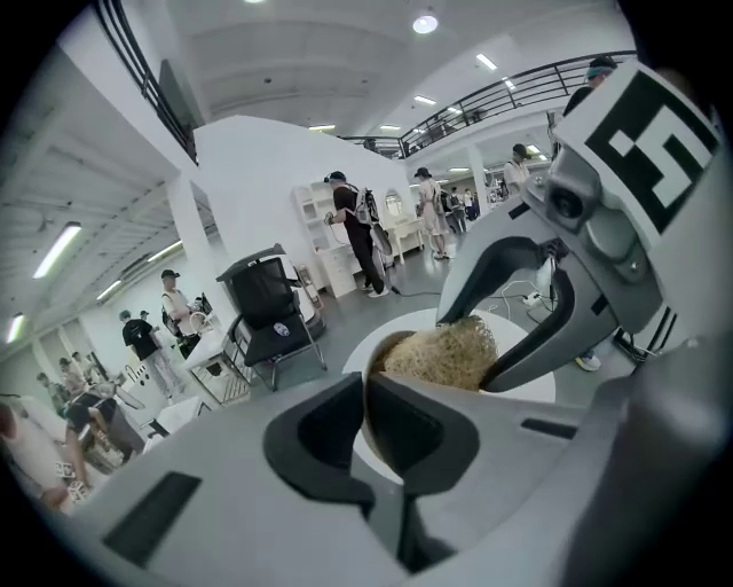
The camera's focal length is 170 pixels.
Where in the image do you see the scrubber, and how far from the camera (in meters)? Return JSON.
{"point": [449, 351], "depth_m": 0.1}

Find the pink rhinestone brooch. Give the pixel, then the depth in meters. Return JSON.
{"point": null, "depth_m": null}

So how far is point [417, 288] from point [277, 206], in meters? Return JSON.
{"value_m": 2.6}

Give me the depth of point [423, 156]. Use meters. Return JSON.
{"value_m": 4.8}

